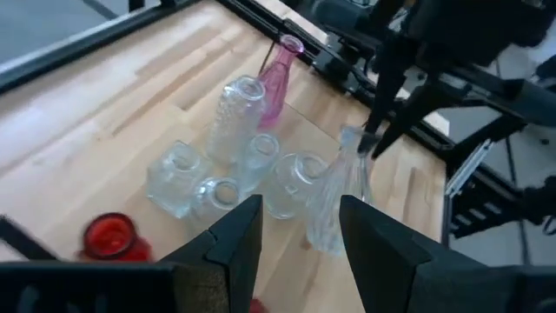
Comparing pixel (216,20) with pixel (326,146), the object at greater depth is pixel (216,20).
The depth offset of pixel (361,131) relative to pixel (416,247) is 17.0 cm.
The distance from the camera to pixel (497,136) is 60.7 cm.
Between pixel (281,23) and pixel (156,253), the object deeper in the scene is pixel (281,23).
